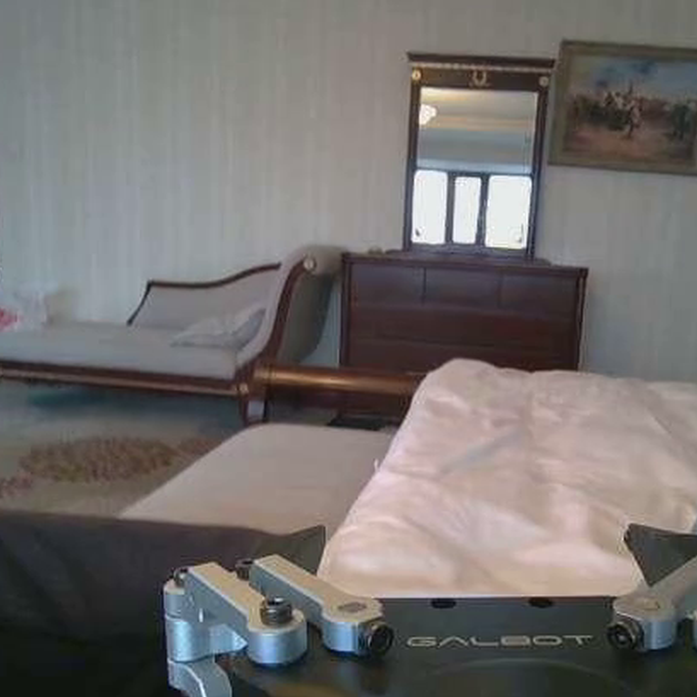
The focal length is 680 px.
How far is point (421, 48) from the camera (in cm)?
349.2
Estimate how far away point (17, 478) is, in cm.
245.4
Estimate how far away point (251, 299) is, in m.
3.60
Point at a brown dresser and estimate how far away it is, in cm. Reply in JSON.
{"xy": [418, 312], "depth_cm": 324.8}
